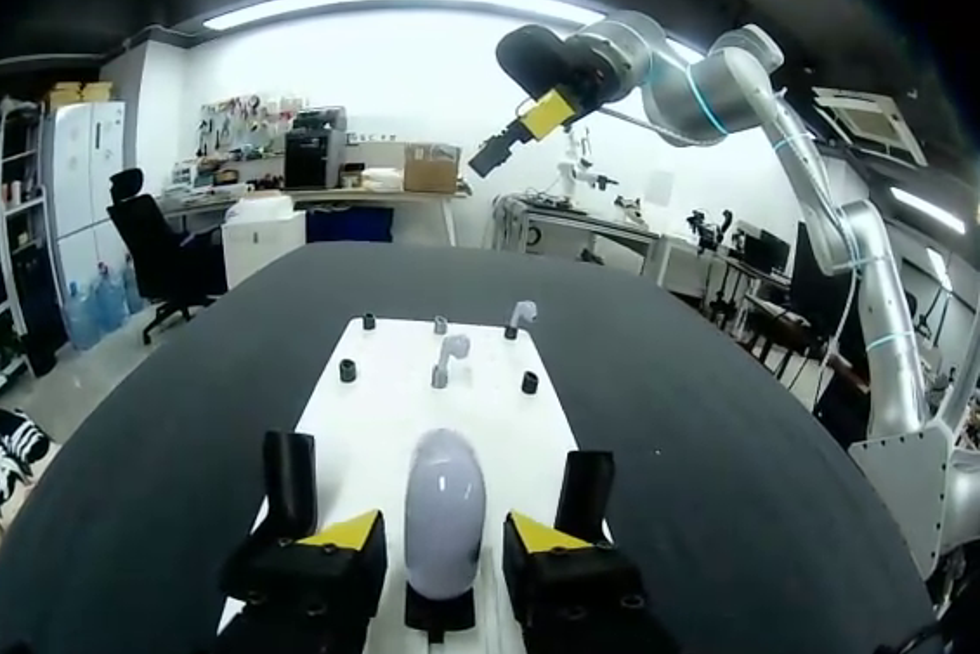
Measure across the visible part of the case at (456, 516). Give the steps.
Physical size ≈ 2.3 cm
Opposite edges: (405, 513), (485, 519)
Size in the image = sqrt((485 - 405)^2 + (519 - 513)^2) = 80 px
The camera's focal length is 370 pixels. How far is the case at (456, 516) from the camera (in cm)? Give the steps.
Distance from the camera = focal length * physical size / size in the image = 370 * 2.3 / 80 = 10.6 cm
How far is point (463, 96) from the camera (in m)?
2.262
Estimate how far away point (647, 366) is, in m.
0.314
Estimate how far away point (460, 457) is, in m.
0.100
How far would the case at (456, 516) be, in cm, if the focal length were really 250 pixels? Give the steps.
Distance from the camera = focal length * physical size / size in the image = 250 * 2.3 / 80 = 7.2 cm
